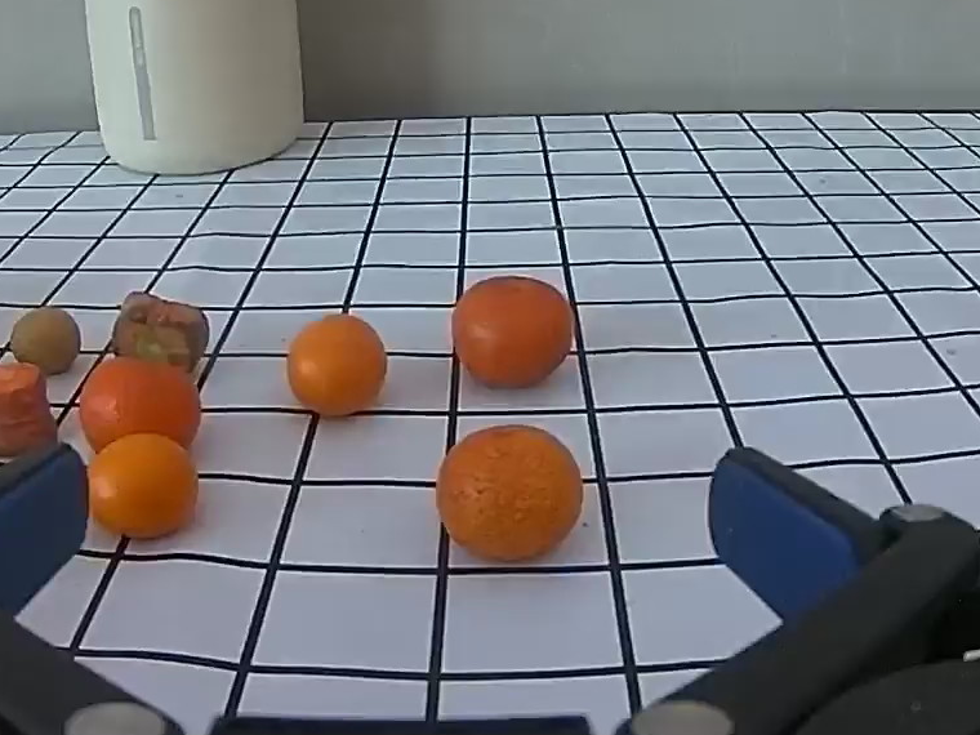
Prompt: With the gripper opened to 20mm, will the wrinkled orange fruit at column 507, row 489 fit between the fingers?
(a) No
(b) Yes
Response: a

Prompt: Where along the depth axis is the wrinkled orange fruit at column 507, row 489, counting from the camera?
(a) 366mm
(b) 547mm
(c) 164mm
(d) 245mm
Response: d

